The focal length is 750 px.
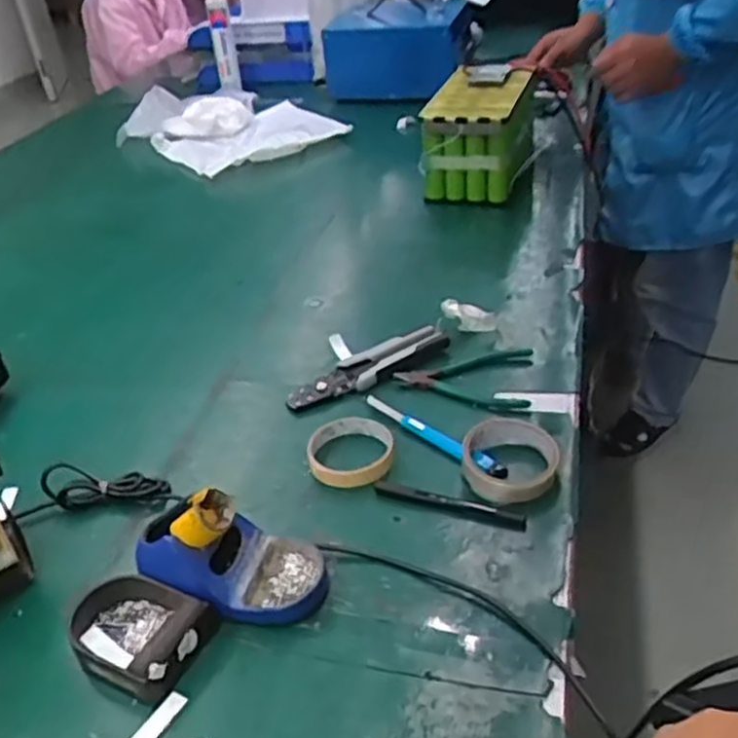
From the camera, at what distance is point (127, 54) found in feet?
6.654

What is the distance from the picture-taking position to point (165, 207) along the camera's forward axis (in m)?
1.237

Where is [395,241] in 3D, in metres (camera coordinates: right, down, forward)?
(0.038, -0.181, 1.070)

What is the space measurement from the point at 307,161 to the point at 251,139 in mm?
124

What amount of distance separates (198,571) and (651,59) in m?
1.042

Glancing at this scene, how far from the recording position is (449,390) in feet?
2.615

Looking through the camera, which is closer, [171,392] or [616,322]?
[171,392]

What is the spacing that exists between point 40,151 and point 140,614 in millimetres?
1230

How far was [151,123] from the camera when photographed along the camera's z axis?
1.455m

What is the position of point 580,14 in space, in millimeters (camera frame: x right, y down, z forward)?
(412, -690, 1460)

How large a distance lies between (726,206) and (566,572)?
994 millimetres

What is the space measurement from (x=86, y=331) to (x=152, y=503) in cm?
33.6

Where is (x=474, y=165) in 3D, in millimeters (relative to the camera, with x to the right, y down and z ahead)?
(161, -311, 1144)

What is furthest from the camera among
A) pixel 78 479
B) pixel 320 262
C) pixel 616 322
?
pixel 616 322

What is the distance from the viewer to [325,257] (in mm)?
1044

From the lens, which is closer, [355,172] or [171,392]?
[171,392]

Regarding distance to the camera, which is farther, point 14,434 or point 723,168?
point 723,168

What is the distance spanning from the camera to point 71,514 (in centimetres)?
69.5

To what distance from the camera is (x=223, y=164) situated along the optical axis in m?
1.335

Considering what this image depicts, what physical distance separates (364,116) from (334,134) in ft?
0.538

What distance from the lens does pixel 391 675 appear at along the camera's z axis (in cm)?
53.5

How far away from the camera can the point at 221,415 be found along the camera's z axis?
80.9cm

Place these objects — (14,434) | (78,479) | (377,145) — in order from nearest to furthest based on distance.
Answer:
(78,479) < (14,434) < (377,145)
